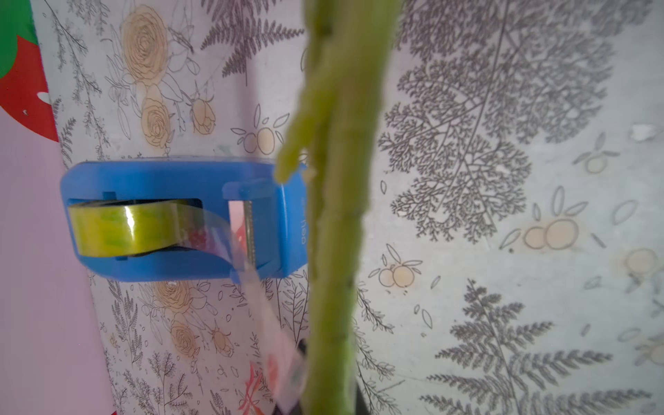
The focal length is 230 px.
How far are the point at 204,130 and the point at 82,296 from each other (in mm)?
210

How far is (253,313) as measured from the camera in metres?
0.143

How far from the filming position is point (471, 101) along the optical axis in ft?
0.276

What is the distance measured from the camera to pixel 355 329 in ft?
0.389

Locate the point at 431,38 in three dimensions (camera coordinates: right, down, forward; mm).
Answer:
(39, -60, 85)

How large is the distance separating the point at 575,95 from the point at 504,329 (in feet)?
0.271

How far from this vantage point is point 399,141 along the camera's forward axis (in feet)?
0.312

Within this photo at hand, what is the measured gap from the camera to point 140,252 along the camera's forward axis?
0.094 metres

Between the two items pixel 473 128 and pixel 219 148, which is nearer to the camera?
pixel 473 128

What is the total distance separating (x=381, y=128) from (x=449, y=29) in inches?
1.47

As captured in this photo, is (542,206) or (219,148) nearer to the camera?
(542,206)

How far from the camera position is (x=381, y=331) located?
11.4 centimetres

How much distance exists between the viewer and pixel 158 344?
0.182 m

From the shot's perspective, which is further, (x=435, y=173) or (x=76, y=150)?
(x=76, y=150)

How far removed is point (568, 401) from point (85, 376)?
34.9cm

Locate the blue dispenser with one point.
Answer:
[179, 172]

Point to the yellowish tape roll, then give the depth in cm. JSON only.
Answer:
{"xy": [119, 229], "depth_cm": 9.1}

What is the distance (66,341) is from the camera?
0.204 meters

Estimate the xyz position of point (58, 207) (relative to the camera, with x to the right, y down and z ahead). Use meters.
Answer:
(-0.227, -0.007, 0.198)
